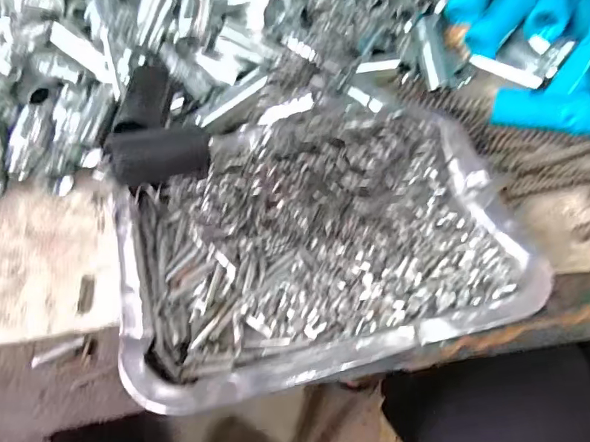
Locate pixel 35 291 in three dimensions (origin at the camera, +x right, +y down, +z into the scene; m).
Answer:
(-0.167, 0.046, 0.307)

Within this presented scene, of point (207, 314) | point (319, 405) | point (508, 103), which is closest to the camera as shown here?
point (207, 314)

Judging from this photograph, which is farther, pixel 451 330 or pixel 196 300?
pixel 196 300

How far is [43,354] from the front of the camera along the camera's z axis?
28.0 cm

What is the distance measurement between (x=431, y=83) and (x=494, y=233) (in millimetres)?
162

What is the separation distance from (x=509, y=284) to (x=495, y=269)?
1.3cm

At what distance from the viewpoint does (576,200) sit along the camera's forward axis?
35.9 cm

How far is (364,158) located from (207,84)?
0.143 metres

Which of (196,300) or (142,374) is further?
(196,300)

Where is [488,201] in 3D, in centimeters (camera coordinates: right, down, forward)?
(13.4, -1.4, 32.8)

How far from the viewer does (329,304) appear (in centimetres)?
29.9

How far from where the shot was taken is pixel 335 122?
13.88 inches

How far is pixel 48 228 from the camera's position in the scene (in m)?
0.337

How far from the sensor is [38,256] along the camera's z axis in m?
0.321

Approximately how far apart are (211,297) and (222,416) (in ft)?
1.925

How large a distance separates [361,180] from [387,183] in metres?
0.030

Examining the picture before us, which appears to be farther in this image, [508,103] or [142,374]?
[508,103]

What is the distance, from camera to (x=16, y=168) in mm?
329

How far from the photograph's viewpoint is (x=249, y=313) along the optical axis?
294 millimetres

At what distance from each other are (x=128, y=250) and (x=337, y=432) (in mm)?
625

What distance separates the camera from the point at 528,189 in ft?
1.202

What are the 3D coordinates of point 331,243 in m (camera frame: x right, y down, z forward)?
(0.025, 0.015, 0.327)

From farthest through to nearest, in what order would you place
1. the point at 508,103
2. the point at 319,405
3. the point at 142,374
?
1. the point at 319,405
2. the point at 508,103
3. the point at 142,374
